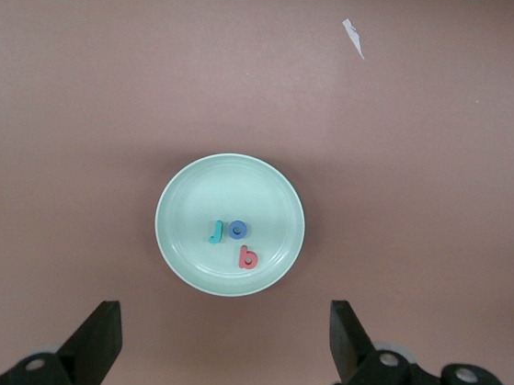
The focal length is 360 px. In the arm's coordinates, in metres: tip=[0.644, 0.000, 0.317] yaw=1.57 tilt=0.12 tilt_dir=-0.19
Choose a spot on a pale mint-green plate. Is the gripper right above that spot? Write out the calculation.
Pale mint-green plate: at (229, 187)
Going straight down, the gripper lands at: (247, 170)
Offset right in the image ≈ -0.024 m
Offset up in the image ≈ -0.023 m
Image right, in the arm's axes = (cos(yaw), sin(yaw)) = (cos(1.57), sin(1.57)) = (0.001, 1.000)
Image up, in the arm's axes = (-sin(yaw), cos(yaw)) = (-1.000, 0.001)
Move = offset right * image right + offset up * image up = -0.024 * (0.001, 1.000) + (-0.023) * (-1.000, 0.001) = (0.023, -0.024) m
Goal = tip + move = (0.644, 0.000) + (0.023, -0.024) = (0.667, -0.024) m
Distance to move = sqrt(0.023^2 + (-0.024)^2) = 0.033 m
Lined up (within 0.02 m)? 0.033 >= 0.02, so no
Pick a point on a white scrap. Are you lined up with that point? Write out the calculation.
White scrap: at (351, 31)
Going straight down, the gripper lands at: (247, 170)
Offset right in the image ≈ 0.137 m
Offset up in the image ≈ 0.178 m
Image right, in the arm's axes = (cos(yaw), sin(yaw)) = (cos(1.57), sin(1.57)) = (0.001, 1.000)
Image up, in the arm's axes = (-sin(yaw), cos(yaw)) = (-1.000, 0.001)
Move = offset right * image right + offset up * image up = 0.137 * (0.001, 1.000) + 0.178 * (-1.000, 0.001) = (-0.178, 0.137) m
Goal = tip + move = (0.644, 0.000) + (-0.178, 0.137) = (0.466, 0.137) m
Distance to move = sqrt((-0.178)^2 + 0.137^2) = 0.225 m
Lined up (within 0.02 m)? 0.225 >= 0.02, so no
